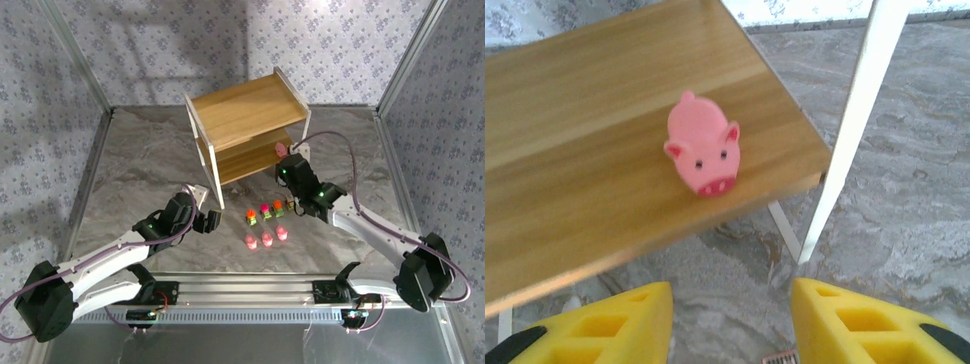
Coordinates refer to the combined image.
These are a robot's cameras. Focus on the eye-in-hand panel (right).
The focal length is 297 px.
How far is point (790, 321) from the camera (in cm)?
25.4
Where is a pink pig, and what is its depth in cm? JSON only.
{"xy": [702, 155], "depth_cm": 12.4}
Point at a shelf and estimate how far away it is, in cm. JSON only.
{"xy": [576, 114], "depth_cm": 18.1}
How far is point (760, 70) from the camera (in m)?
0.18
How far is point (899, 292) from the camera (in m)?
0.26
